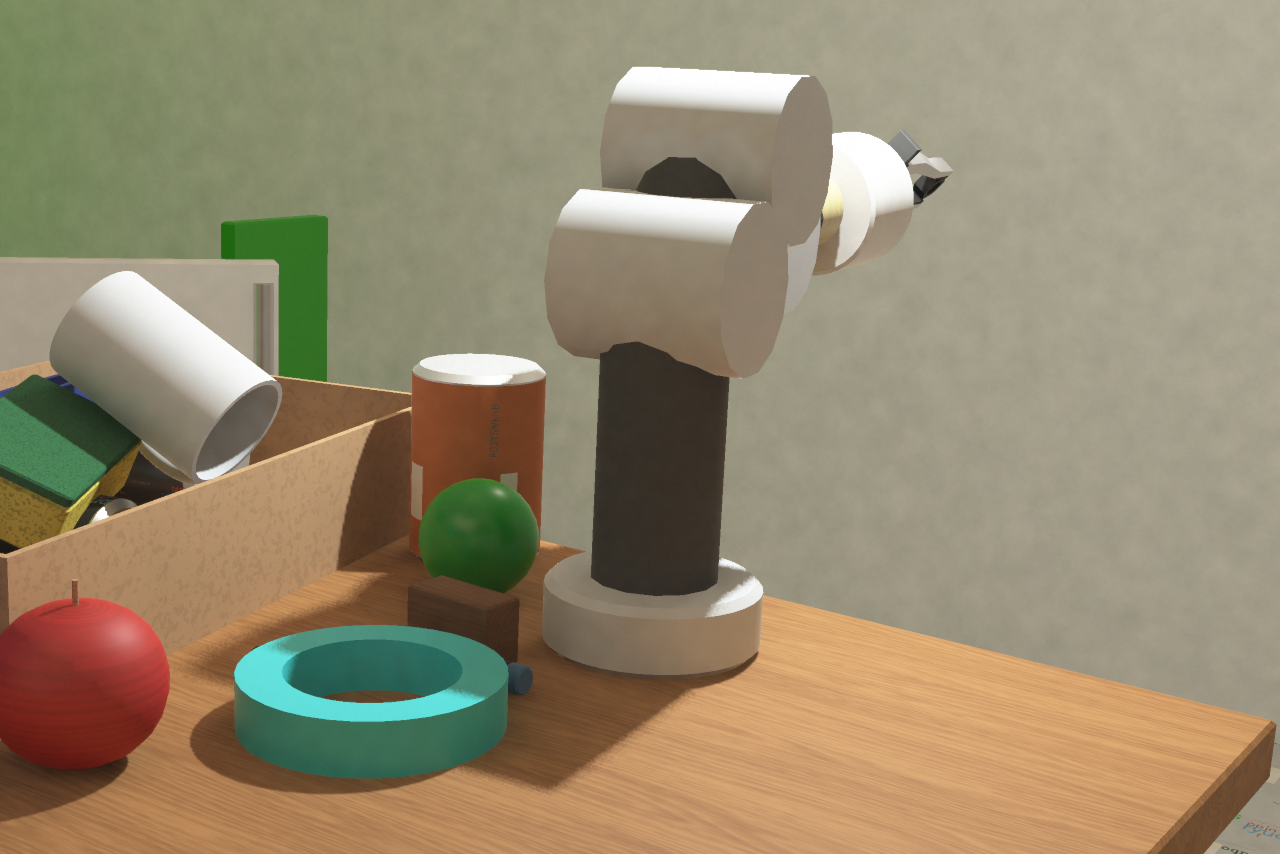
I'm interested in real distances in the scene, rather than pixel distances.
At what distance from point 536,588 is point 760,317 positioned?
0.712ft

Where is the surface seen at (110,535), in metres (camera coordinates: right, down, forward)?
(-0.231, 0.047, 0.760)

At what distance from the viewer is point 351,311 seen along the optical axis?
3.933 meters

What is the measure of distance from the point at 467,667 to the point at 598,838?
0.414 feet

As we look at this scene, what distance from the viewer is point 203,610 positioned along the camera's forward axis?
0.834 meters

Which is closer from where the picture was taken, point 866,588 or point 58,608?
point 58,608

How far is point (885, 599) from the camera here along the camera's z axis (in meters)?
3.420

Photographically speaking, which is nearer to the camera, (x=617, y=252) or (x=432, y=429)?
(x=617, y=252)

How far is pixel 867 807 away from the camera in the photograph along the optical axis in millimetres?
683

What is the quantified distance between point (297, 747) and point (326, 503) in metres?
0.258

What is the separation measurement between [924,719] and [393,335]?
3202mm

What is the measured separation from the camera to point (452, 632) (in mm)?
812

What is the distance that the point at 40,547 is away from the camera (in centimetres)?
71.7

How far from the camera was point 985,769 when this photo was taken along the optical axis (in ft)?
2.379

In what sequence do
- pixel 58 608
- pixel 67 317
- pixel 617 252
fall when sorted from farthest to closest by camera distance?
pixel 67 317, pixel 617 252, pixel 58 608

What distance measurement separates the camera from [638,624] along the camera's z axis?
79.9 centimetres

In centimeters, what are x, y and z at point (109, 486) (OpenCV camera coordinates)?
(-26.9, 3.0, 88.2)

